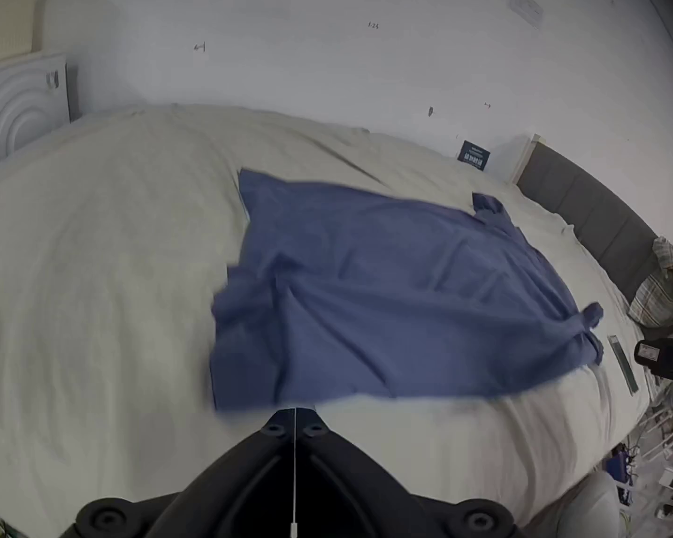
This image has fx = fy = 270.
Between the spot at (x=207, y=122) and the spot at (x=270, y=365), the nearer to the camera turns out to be the spot at (x=270, y=365).
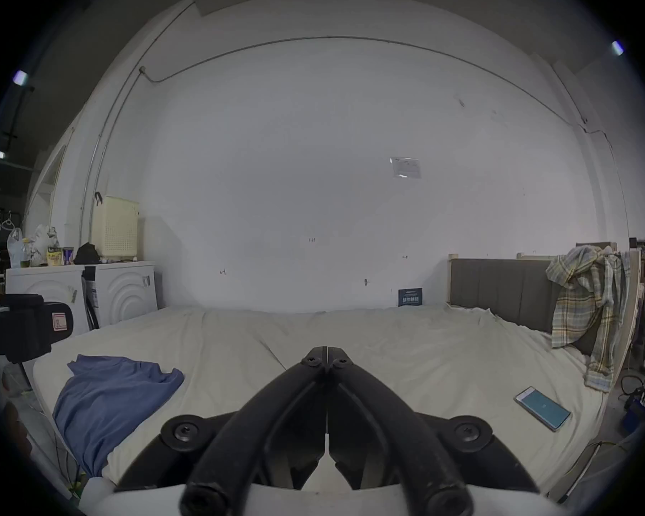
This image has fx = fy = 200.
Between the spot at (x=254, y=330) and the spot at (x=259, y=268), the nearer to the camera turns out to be the spot at (x=254, y=330).
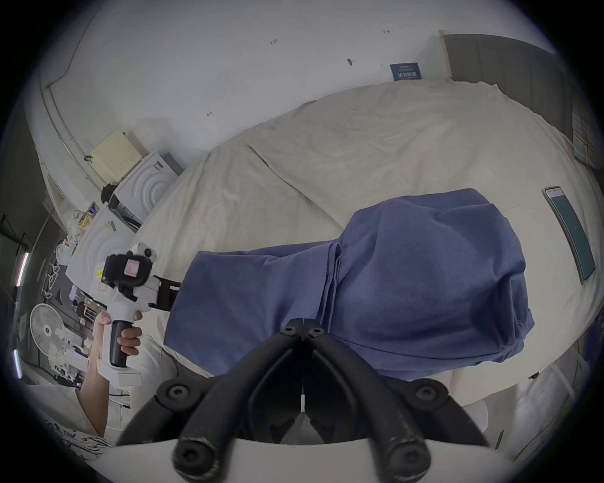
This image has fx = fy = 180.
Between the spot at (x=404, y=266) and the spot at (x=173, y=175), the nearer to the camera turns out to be the spot at (x=404, y=266).
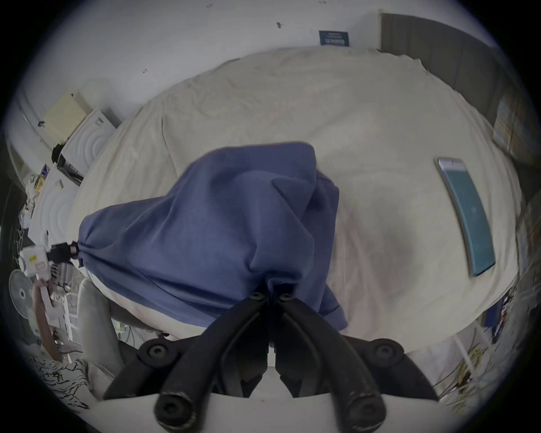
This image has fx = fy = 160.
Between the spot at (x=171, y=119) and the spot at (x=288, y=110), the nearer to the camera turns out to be the spot at (x=288, y=110).
